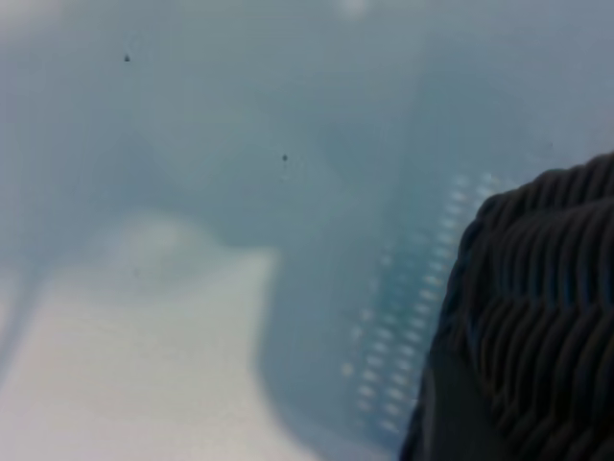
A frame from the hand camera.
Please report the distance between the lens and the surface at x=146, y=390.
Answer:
around 17.7 cm
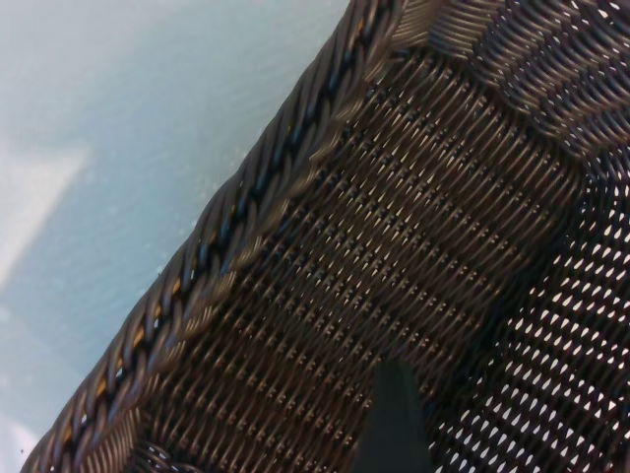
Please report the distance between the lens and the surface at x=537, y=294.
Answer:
around 30.7 cm
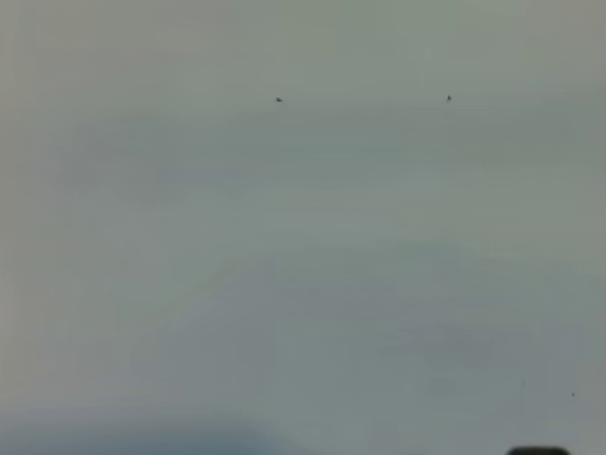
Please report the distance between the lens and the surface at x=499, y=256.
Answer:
around 32.6 cm
